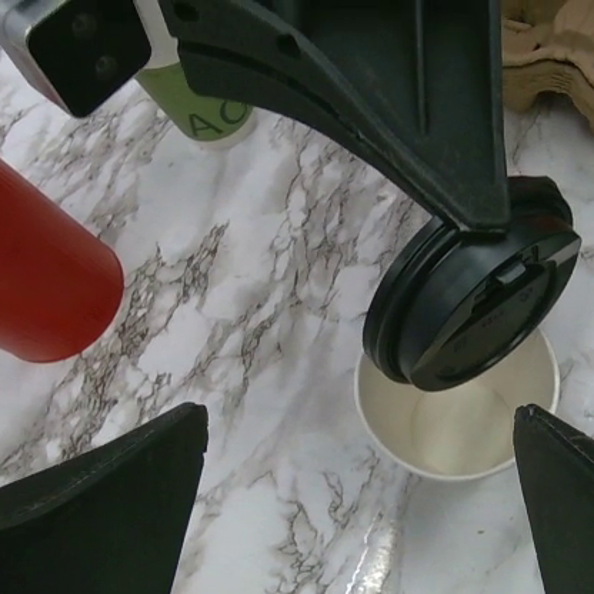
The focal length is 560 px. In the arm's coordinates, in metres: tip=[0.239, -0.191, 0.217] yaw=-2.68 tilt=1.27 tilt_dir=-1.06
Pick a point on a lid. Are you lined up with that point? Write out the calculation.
Lid: at (459, 300)
Where the gripper would land if lowered vertically: (432, 509)
Error right in the image ≈ 0.029 m
Error up in the image ≈ 0.037 m
Image right, in the arm's axes = (cos(yaw), sin(yaw)) = (cos(-2.68), sin(-2.68)) = (-0.895, -0.445)
Image up, in the arm's axes = (-sin(yaw), cos(yaw)) = (0.445, -0.895)
Move = error right * image right + error up * image up = 0.029 * (-0.895, -0.445) + 0.037 * (0.445, -0.895) = (-0.009, -0.046) m
Target = tip + move = (0.239, -0.191) + (-0.009, -0.046) = (0.230, -0.237) m
Distance to move = sqrt((-0.009)^2 + (-0.046)^2) = 0.047 m
Lined up (within 0.02 m)? 0.047 >= 0.02, so no
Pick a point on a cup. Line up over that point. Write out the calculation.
Cup: at (450, 436)
Where the gripper would land if lowered vertically: (432, 509)
Error right in the image ≈ 0.012 m
Error up in the image ≈ 0.043 m
Image right, in the arm's axes = (cos(yaw), sin(yaw)) = (cos(-2.68), sin(-2.68)) = (-0.895, -0.445)
Image up, in the arm's axes = (-sin(yaw), cos(yaw)) = (0.445, -0.895)
Move = error right * image right + error up * image up = 0.012 * (-0.895, -0.445) + 0.043 * (0.445, -0.895) = (0.008, -0.044) m
Target = tip + move = (0.239, -0.191) + (0.008, -0.044) = (0.247, -0.235) m
Distance to move = sqrt(0.008^2 + (-0.044)^2) = 0.045 m
Already lined up (within 0.02 m)? 0.045 >= 0.02, so no
